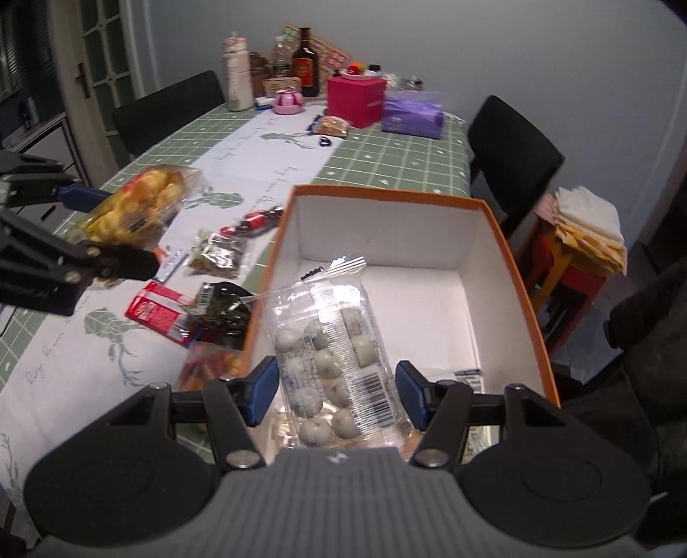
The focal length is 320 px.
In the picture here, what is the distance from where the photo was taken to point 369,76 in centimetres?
67.2

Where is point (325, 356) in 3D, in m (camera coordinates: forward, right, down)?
(0.141, -0.006, 0.030)

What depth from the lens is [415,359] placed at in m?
0.32

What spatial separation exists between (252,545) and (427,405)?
0.253 ft

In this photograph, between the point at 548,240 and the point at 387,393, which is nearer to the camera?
the point at 387,393

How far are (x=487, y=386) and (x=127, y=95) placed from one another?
197.1cm

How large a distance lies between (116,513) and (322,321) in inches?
4.79

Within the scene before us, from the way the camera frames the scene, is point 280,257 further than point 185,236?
No

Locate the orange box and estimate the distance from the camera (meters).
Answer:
[506,255], 0.269 meters

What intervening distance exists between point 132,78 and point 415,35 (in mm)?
1231

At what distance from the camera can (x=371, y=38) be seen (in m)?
0.77

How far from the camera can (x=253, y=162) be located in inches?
23.82

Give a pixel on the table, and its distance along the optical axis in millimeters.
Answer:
(387, 158), 620 millimeters

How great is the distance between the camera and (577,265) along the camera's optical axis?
736 millimetres

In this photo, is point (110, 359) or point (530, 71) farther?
point (530, 71)

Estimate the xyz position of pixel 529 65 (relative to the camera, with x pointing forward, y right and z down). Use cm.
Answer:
(66.7, 57.9, -68.4)

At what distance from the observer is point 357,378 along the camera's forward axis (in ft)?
0.45

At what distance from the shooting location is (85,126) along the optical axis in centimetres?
136.1

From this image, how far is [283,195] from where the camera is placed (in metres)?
0.52
